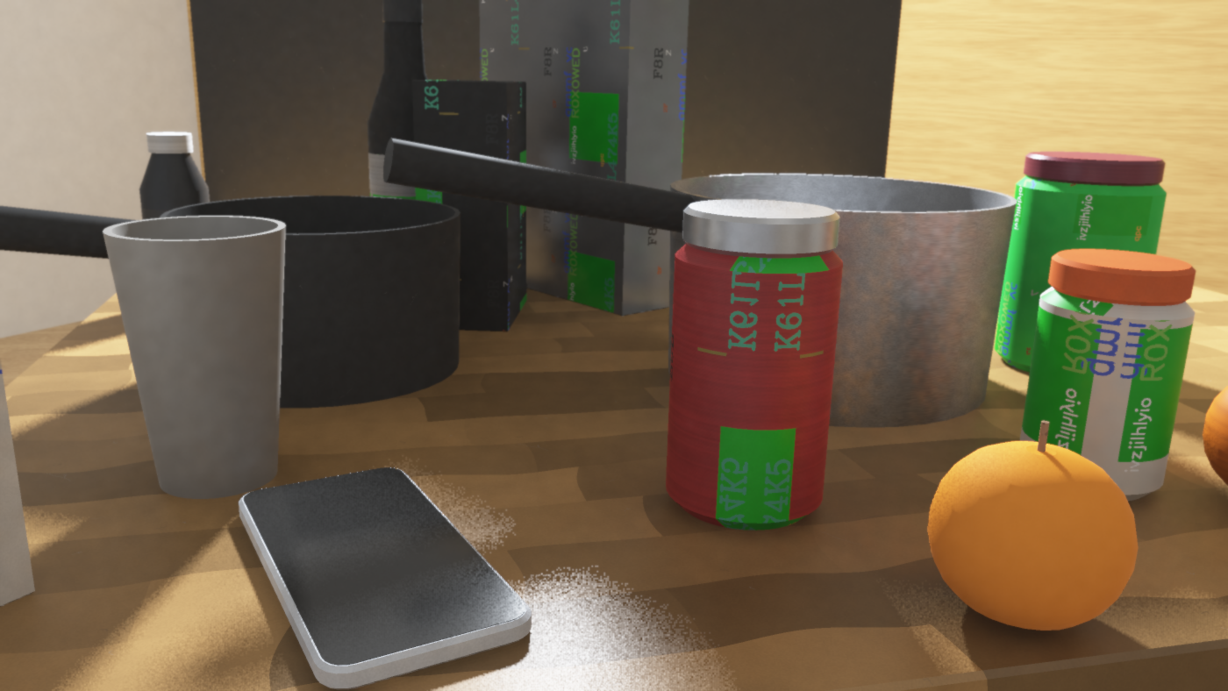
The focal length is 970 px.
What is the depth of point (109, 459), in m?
0.454
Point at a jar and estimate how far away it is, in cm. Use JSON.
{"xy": [753, 360], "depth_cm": 37.2}
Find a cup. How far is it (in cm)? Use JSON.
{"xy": [204, 345], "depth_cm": 39.1}
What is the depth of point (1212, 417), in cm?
43.5
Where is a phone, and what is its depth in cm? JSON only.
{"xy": [377, 577], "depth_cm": 33.7}
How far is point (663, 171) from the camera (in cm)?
74.4
